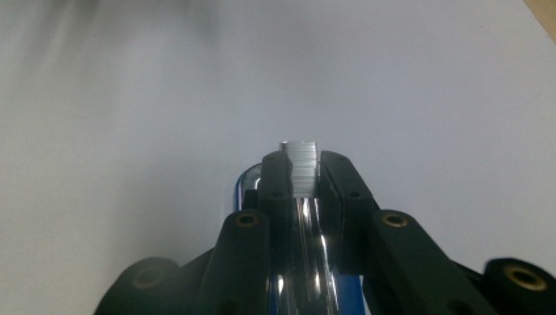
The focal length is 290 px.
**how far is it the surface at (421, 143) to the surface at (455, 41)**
Around 12.2cm

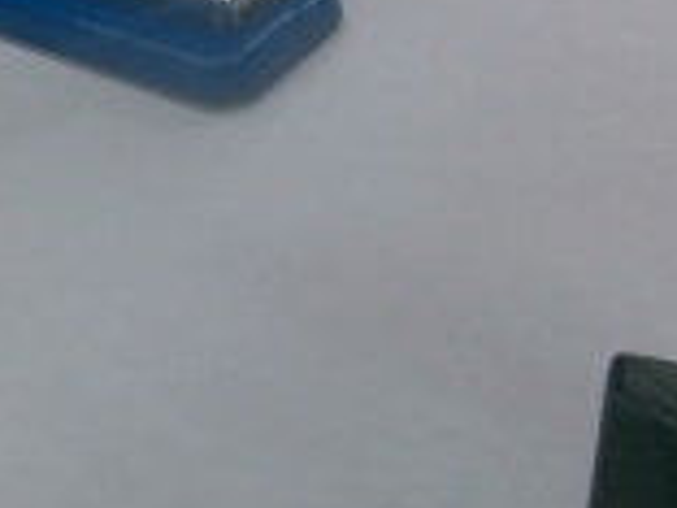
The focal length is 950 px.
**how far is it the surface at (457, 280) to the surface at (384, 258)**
Around 1.4cm

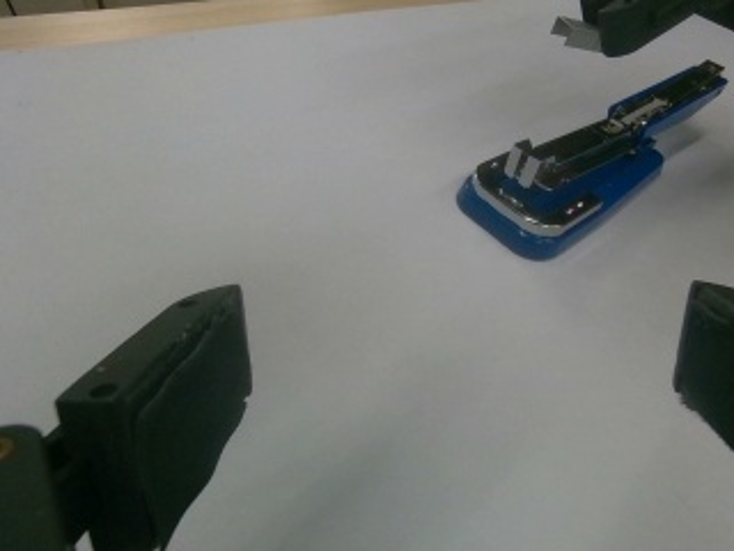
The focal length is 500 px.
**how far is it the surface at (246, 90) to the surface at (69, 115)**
Around 8.9cm

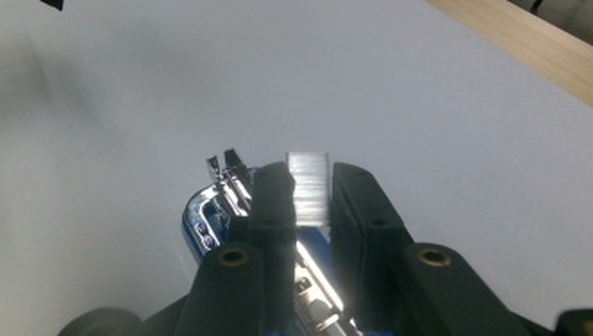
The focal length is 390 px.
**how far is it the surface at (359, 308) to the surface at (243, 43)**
Around 27.1cm

